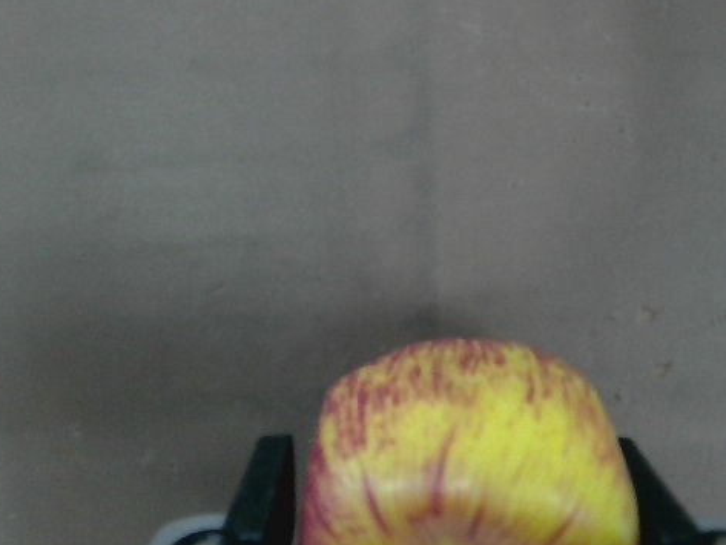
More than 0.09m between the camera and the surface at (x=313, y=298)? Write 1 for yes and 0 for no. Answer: 1
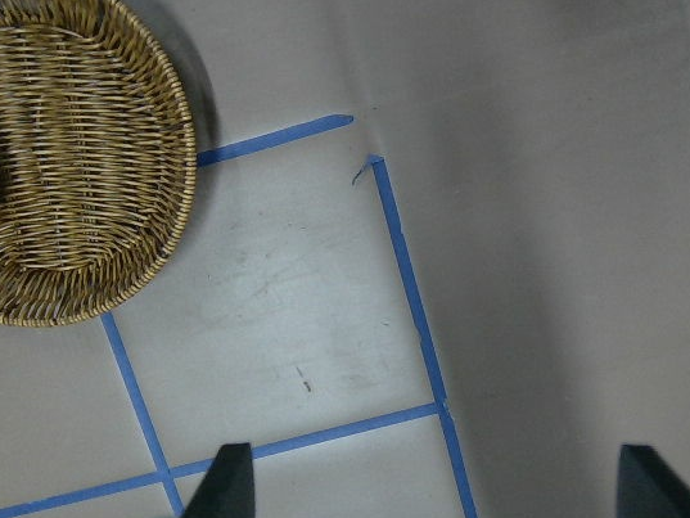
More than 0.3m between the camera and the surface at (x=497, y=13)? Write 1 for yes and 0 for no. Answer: 1
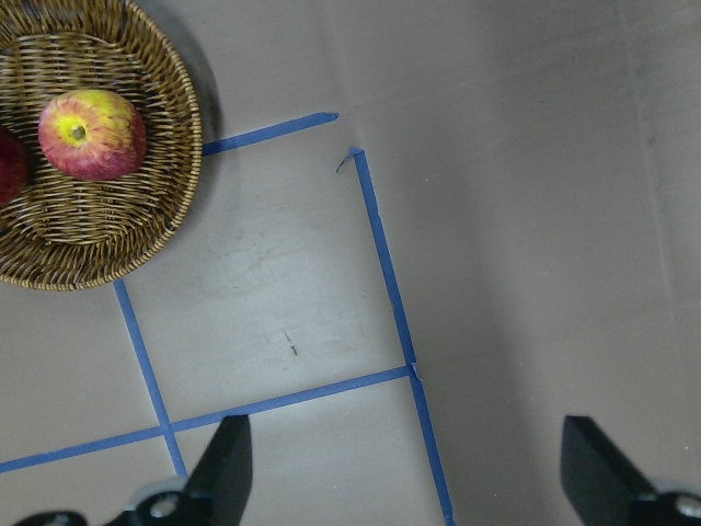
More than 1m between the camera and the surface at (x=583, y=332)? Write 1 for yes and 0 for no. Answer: 0
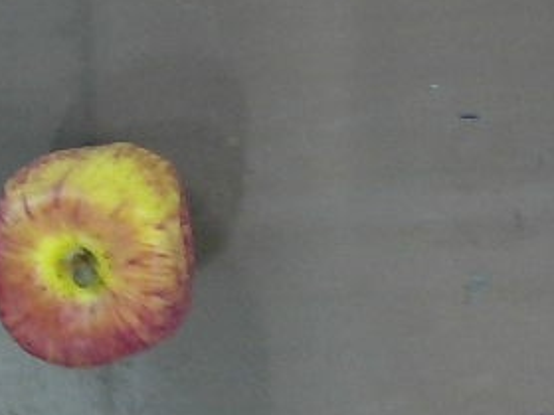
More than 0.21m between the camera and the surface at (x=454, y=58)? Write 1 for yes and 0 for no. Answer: 1
